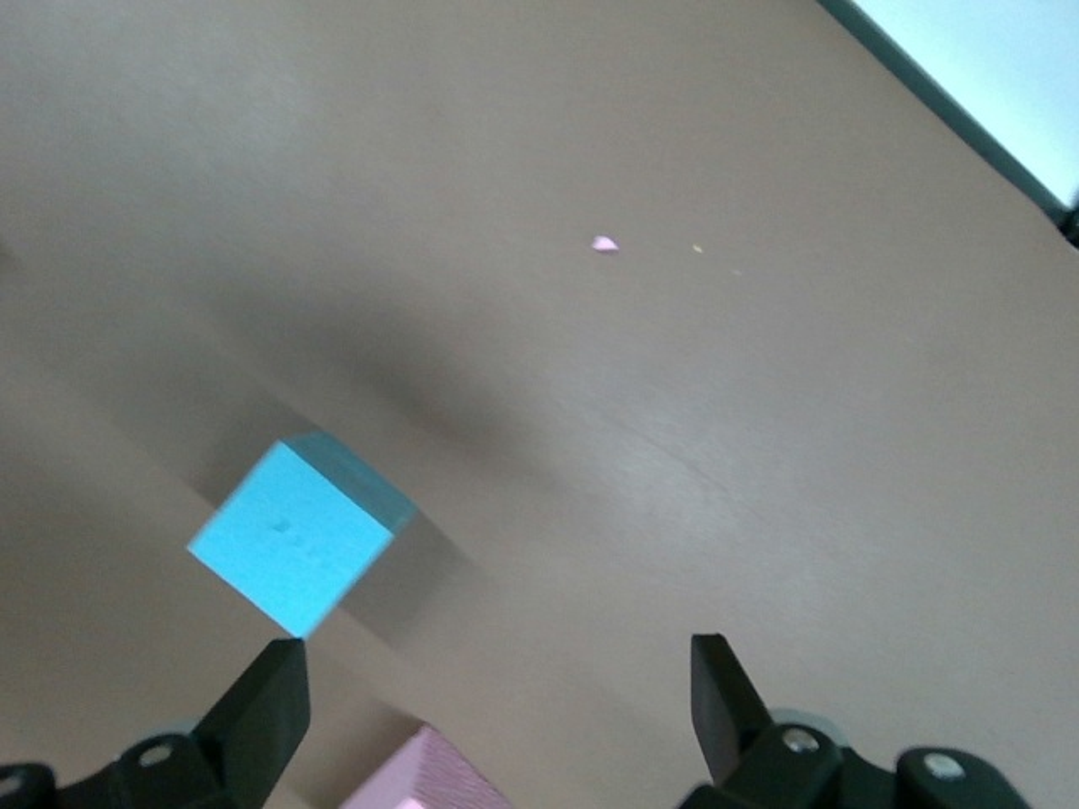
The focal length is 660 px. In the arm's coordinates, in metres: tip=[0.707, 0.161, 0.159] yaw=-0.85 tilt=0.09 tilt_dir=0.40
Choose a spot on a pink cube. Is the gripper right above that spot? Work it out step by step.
Pink cube: at (429, 774)
Spot straight below the gripper: (510, 515)
Error right in the image ≈ -0.039 m
Error up in the image ≈ -0.111 m
Image right, in the arm's axes = (cos(yaw), sin(yaw)) = (cos(-0.85), sin(-0.85)) = (0.660, -0.751)
Image up, in the arm's axes = (-sin(yaw), cos(yaw)) = (0.751, 0.660)
Move = error right × image right + error up × image up = -0.039 × (0.660, -0.751) + (-0.111) × (0.751, 0.660) = (-0.109, -0.044) m
New position = tip + move = (0.707, 0.161) + (-0.109, -0.044) = (0.598, 0.117) m
Distance to move = √((-0.109)² + (-0.044)²) = 0.118 m
Lined up (within 0.02 m)? 0.118 ≥ 0.02, so no
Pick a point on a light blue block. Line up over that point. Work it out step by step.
Light blue block: at (312, 514)
Spot straight below the gripper: (510, 515)
Error right in the image ≈ -0.078 m
Error up in the image ≈ 0.014 m
Image right, in the arm's axes = (cos(yaw), sin(yaw)) = (cos(-0.85), sin(-0.85)) = (0.660, -0.751)
Image up, in the arm's axes = (-sin(yaw), cos(yaw)) = (0.751, 0.660)
Move = error right × image right + error up × image up = -0.078 × (0.660, -0.751) + 0.014 × (0.751, 0.660) = (-0.041, 0.068) m
New position = tip + move = (0.707, 0.161) + (-0.041, 0.068) = (0.666, 0.229) m
Distance to move = √((-0.041)² + 0.068²) = 0.079 m
Already lined up (within 0.02 m)? 0.079 ≥ 0.02, so no
